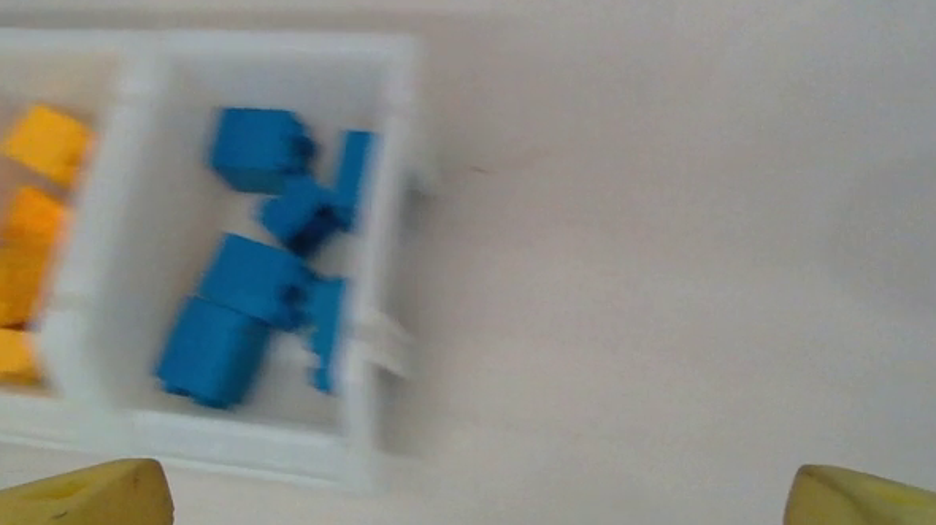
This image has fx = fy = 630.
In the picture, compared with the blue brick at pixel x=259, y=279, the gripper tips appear lower.
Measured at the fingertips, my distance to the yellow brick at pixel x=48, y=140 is 32.3 centimetres.
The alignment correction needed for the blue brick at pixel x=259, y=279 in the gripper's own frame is 9.6 centimetres left and 5.5 centimetres down.
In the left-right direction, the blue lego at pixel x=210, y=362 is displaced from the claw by 11.4 centimetres left.
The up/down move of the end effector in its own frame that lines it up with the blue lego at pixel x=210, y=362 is 8.2 centimetres down.
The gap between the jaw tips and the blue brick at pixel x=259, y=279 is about 20.7 centimetres.
